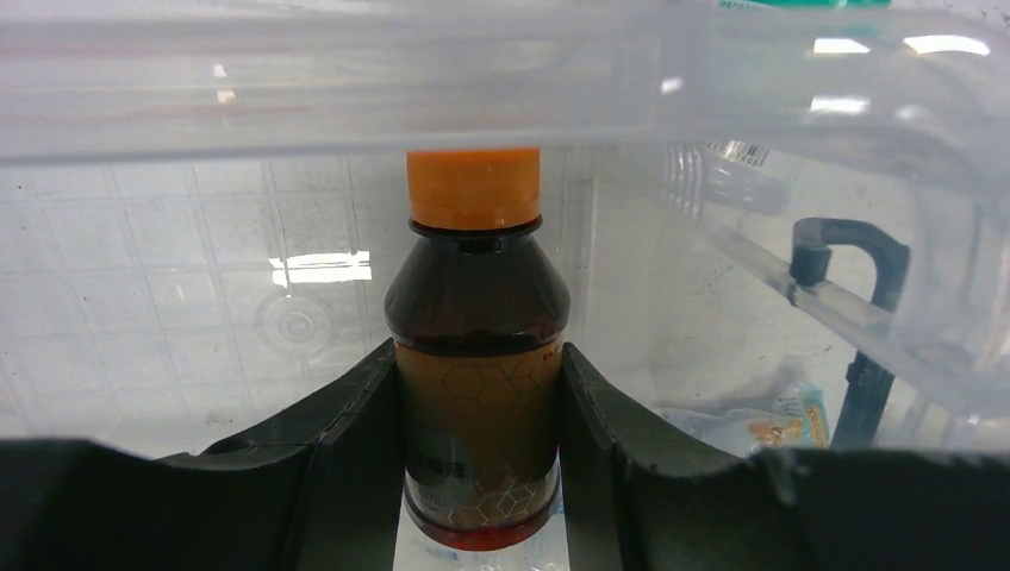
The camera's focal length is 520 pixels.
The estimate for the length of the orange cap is 3 centimeters.
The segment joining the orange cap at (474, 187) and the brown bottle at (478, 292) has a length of 2 centimeters.
